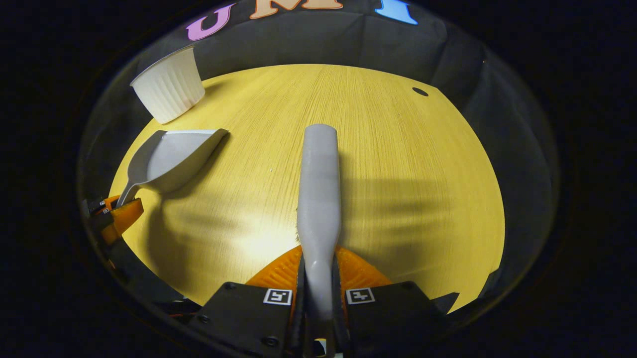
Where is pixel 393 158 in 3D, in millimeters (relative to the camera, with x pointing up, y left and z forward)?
(50, -98, 182)

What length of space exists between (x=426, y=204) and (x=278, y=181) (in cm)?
17.2

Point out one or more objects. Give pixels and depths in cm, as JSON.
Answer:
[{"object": "small broom", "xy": [318, 184], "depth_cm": 11.3}]

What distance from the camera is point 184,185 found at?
0.172 m

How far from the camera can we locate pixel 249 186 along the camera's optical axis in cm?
17.1

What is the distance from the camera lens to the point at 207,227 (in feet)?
0.498

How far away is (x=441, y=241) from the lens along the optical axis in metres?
0.140

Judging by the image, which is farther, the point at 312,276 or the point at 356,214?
the point at 356,214

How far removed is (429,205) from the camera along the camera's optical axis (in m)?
0.158

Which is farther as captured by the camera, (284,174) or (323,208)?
(284,174)

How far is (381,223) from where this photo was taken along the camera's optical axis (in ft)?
0.495

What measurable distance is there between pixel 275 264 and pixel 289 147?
150 mm

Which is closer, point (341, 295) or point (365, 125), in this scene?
point (341, 295)

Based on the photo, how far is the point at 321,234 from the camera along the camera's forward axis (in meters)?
0.101

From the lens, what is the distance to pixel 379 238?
146 millimetres

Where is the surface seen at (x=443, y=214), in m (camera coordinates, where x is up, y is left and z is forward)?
(-0.027, -0.157, 0.152)

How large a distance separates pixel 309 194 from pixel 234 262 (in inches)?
4.46

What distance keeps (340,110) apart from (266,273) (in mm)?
253
